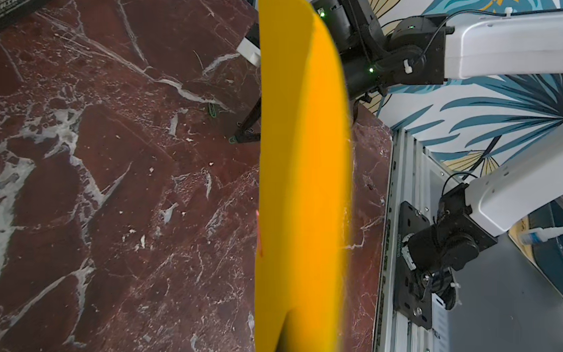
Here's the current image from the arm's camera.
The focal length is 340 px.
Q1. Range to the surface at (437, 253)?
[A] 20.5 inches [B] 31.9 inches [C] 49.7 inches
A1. [A]

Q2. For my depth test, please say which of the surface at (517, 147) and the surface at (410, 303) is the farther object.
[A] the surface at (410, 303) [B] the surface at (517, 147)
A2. [B]

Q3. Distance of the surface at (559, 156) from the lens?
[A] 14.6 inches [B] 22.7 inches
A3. [A]

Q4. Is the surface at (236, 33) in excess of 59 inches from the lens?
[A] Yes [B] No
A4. [B]

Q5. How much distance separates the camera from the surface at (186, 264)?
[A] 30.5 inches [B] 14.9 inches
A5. [B]

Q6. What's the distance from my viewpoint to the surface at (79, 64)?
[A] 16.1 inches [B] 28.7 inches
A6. [A]

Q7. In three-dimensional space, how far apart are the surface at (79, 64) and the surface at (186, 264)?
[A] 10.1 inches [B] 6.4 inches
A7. [A]

